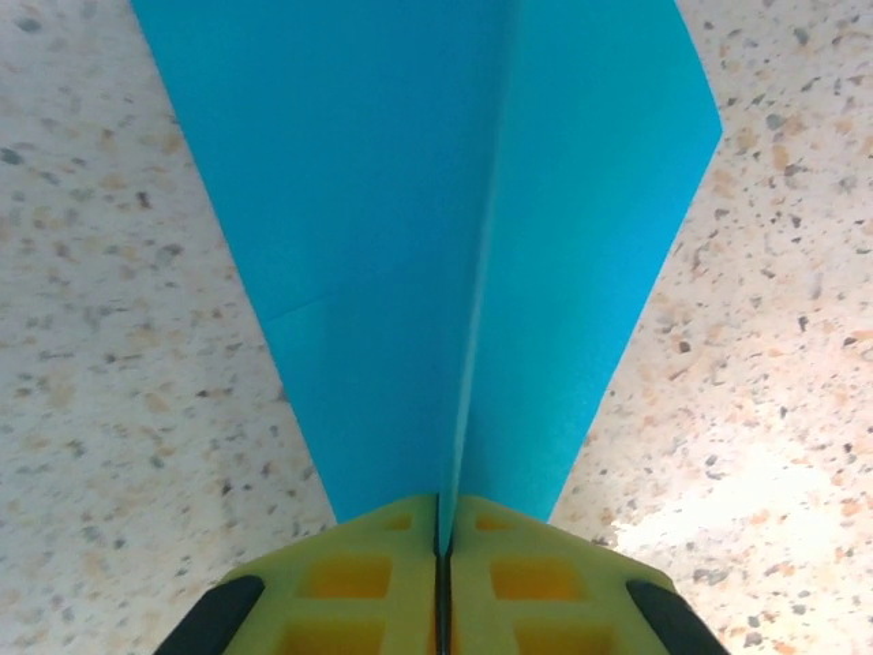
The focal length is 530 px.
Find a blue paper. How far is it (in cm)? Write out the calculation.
Location: (368, 137)
Opposite edges: (248, 294), (715, 111)
Size in pixels = √((715 − 248)² + (294 − 111)²) = 502 px
Real size ≈ 9.5 cm
Distance = focal length × real size / size in pixels = 530 × 9.5 / 502 = 10.0 cm
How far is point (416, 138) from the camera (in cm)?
10.1
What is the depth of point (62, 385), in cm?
10.8
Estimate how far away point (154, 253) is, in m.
0.106
